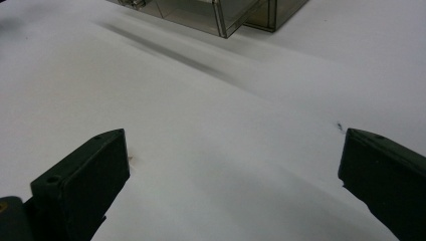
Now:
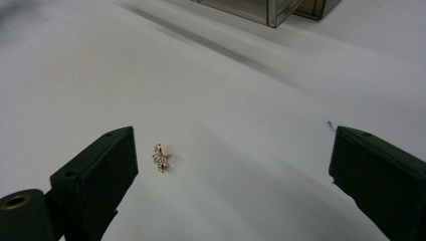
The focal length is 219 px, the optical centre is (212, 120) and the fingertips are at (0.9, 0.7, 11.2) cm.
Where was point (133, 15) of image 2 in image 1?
[107, 32]
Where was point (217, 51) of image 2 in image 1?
[182, 62]
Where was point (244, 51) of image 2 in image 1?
[206, 61]
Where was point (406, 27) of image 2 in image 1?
[348, 37]
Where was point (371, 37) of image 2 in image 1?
[318, 46]
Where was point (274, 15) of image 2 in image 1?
[225, 27]
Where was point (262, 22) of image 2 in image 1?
[216, 34]
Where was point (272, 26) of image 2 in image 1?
[223, 37]
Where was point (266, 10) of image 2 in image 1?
[216, 22]
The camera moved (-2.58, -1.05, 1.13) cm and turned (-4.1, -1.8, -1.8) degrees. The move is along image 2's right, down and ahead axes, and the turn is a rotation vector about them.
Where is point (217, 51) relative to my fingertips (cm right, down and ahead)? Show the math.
Match in image 1: (182, 62)
Lens distortion: small
Corrected for the turn = (182, 62) rotated by (4.1, 1.8, 1.8) degrees = (191, 44)
Parallax in x = 191 - 217 = -26 px
Pixels from centre = 191 - 212 = -21 px
Depth = (focal length * move right - pixels from centre * move ahead) / parallax = (219 * (-2.58) - (-21) * 1.13) / (-26) = (-565.02 - (-23.73)) / (-26) = -541.29 / (-26) = 20.8 cm
Right of the camera = (x - centre x) * depth / focal length = (217 - 212) * 20.8 / 219 = 0.5 cm
Down from the camera = (y - centre y) * depth / focal length = (51 - 120) * 20.8 / 219 = -6.6 cm
From the fingertips = (right, down, depth) - fingertips = (0.5, -6.6, 20.8) - (0.9, 0.7, 11.2) = (-0.4, -7.3, 9.6) cm
Between the fingers? no
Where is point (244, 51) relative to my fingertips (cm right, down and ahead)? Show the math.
Match in image 1: (206, 61)
Lens distortion: small
Corrected for the turn = (206, 61) rotated by (4.1, 1.8, 1.8) degrees = (215, 44)
Parallax in x = 215 - 244 = -29 px
Pixels from centre = 215 - 212 = 3 px
Depth = (focal length * move right - pixels from centre * move ahead) / parallax = (219 * (-2.58) - 3 * 1.13) / (-29) = (-565.02 - 3.39) / (-29) = -568.41 / (-29) = 19.6 cm
Right of the camera = (x - centre x) * depth / focal length = (244 - 212) * 19.6 / 219 = 2.9 cm
Down from the camera = (y - centre y) * depth / focal length = (51 - 120) * 19.6 / 219 = -6.2 cm
From the fingertips = (right, down, depth) - fingertips = (2.9, -6.2, 19.6) - (0.9, 0.7, 11.2) = (2.0, -6.9, 8.4) cm
Between the fingers? no
